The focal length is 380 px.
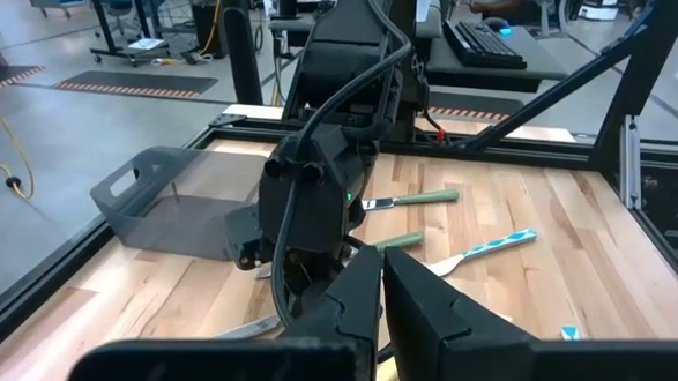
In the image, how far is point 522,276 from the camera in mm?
443

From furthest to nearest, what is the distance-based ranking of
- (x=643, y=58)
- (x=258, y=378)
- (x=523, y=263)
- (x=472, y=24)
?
(x=472, y=24) → (x=643, y=58) → (x=523, y=263) → (x=258, y=378)

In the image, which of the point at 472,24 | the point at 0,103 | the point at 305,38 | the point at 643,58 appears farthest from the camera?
the point at 0,103

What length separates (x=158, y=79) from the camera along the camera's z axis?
3809mm

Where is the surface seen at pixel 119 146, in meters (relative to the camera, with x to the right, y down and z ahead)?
(-1.529, -0.310, 2.633)

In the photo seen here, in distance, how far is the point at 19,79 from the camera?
378.6cm

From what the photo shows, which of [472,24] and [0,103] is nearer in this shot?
[472,24]

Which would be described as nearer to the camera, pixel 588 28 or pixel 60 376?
pixel 60 376

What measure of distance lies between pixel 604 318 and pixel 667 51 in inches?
16.37

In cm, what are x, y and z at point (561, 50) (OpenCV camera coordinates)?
(211.2, -133.0, 348.8)

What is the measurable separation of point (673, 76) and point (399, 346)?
5176mm

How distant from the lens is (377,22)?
0.295m

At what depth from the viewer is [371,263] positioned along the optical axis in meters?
0.090

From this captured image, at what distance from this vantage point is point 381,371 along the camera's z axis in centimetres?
34.3

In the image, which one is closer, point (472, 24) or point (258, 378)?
point (258, 378)

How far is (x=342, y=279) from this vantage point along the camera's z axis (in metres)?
0.079

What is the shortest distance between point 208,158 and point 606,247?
561 mm

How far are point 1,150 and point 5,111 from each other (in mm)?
809

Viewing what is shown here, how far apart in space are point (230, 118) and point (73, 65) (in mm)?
4461

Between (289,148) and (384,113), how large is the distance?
81 mm

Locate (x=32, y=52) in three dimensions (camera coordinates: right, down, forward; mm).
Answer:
(-3640, -1642, 4520)

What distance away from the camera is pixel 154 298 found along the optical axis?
419mm

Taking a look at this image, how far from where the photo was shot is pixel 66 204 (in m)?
2.076
